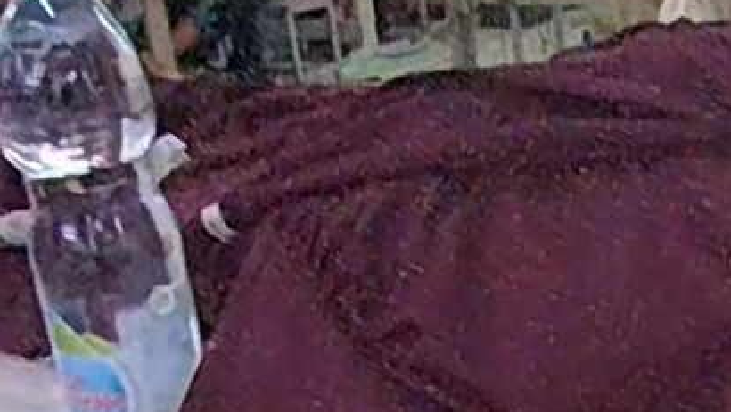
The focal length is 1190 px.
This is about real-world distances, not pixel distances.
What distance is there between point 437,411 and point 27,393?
1.538 feet

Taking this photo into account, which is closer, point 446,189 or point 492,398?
point 492,398

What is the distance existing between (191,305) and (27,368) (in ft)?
1.112

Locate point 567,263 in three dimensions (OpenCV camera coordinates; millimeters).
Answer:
(119, 34, 692)

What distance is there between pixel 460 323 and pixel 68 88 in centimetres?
25.0

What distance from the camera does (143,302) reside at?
27.67 inches

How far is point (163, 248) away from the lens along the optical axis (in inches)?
27.74

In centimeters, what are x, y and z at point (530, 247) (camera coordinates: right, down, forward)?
(9.8, 2.4, 69.7)

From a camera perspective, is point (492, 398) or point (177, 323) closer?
point (492, 398)

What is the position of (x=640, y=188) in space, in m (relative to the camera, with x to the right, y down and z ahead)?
(0.171, -0.011, 0.728)

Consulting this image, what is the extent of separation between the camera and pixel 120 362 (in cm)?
68.3

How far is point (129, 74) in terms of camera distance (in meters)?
0.662

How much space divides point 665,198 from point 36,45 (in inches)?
14.85

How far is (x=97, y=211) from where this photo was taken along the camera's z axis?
66.9cm

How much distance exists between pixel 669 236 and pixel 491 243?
114 millimetres

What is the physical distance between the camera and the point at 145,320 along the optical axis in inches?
27.52

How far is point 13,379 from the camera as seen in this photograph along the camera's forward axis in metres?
0.982

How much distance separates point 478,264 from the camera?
0.684 metres

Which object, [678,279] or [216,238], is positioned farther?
[216,238]

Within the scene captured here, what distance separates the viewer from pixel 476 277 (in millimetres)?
678

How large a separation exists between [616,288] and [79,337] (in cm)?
30.3
